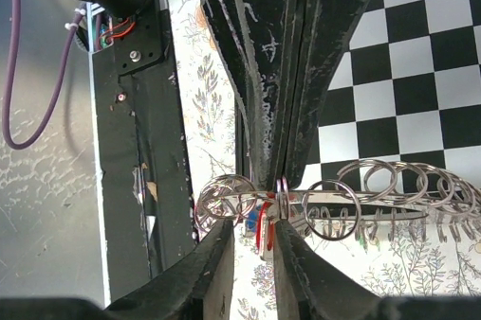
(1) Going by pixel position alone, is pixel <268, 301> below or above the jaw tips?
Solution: below
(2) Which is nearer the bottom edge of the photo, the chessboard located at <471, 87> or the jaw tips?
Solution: the jaw tips
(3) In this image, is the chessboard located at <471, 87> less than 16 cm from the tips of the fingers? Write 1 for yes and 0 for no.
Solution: 0
